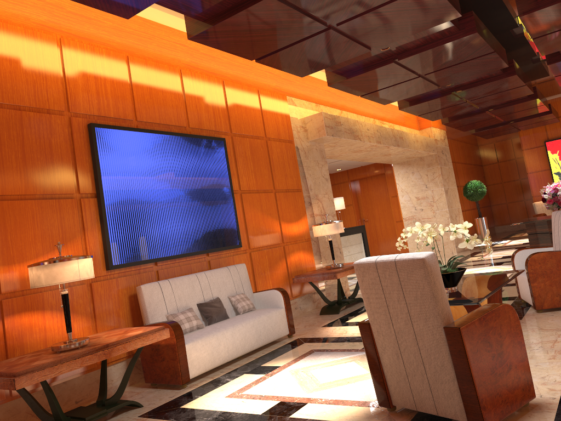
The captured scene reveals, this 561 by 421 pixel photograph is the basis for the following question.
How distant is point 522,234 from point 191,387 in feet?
47.6

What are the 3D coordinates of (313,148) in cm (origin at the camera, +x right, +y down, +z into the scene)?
(58, -75, 849)

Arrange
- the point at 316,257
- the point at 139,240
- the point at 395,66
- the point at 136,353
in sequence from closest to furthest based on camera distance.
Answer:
the point at 136,353 → the point at 139,240 → the point at 395,66 → the point at 316,257

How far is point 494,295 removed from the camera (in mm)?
4358

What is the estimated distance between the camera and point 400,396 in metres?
2.88

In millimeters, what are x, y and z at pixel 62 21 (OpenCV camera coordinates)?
(-2172, -1690, 4830)

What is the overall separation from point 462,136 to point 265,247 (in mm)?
12825

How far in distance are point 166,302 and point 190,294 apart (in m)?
0.33

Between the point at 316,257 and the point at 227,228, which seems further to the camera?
the point at 316,257

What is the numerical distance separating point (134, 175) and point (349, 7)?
2.77 m

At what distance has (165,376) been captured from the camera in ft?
14.2

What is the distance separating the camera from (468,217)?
1592 centimetres

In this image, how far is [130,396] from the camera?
14.1 feet

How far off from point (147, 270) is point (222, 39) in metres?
2.53

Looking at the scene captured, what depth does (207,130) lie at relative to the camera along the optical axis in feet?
20.6

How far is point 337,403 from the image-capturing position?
3298 mm

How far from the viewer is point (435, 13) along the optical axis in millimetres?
5275

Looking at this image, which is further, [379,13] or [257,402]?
[379,13]

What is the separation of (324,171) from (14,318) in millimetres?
5732

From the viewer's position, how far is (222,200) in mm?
6143

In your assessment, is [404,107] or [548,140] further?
[548,140]

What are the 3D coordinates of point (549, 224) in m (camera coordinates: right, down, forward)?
(4.61, 0.57, 8.31)

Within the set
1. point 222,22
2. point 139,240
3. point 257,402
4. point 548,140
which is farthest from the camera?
point 548,140
